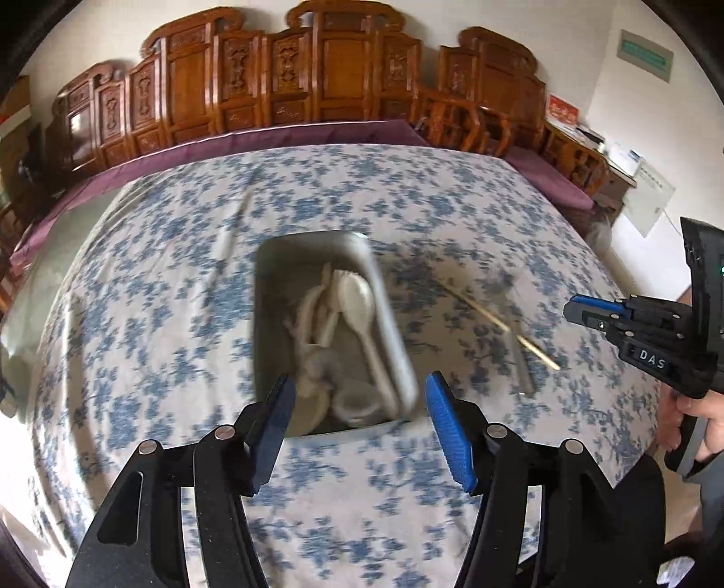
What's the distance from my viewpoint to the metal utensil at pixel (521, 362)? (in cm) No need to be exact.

28 cm

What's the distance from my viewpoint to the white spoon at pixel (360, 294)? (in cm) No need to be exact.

29 cm

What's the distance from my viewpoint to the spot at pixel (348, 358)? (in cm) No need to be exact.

27 cm

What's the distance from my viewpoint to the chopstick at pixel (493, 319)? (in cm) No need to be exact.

31 cm

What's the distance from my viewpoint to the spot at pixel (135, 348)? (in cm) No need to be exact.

25 cm

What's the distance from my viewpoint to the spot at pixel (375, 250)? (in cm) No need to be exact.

37 cm

